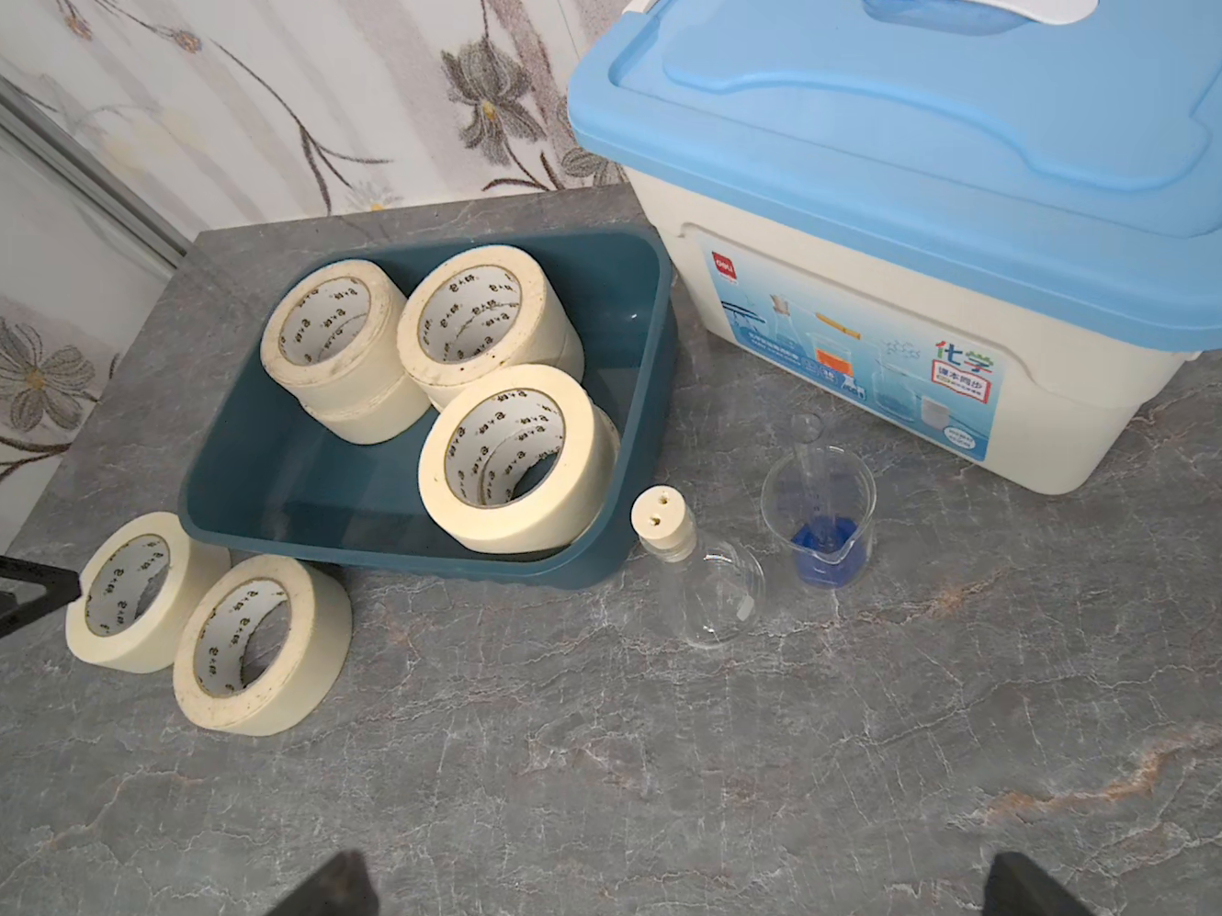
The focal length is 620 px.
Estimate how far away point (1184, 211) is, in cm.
20.2
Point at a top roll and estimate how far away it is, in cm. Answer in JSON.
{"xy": [484, 315], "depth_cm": 46.1}
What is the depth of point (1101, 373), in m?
0.249
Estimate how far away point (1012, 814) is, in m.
0.302
